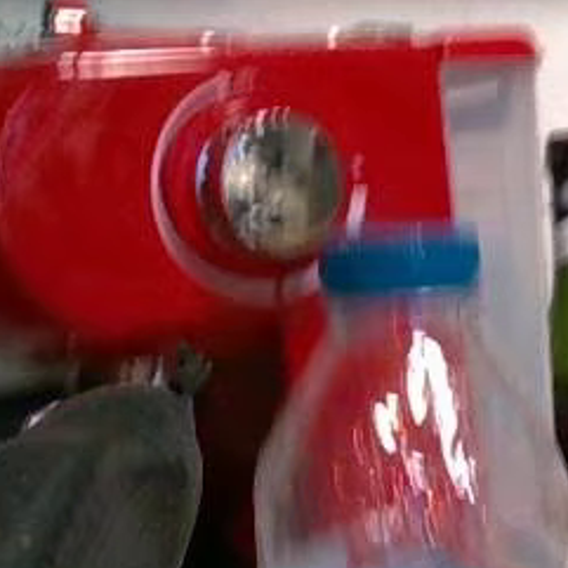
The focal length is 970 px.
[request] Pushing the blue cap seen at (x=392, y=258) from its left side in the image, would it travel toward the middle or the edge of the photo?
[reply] the edge
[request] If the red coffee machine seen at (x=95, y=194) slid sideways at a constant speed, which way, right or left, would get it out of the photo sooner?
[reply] left
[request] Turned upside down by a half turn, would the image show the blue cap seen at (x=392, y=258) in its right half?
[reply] no
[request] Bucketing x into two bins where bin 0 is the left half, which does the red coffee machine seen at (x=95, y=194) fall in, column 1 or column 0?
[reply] column 0
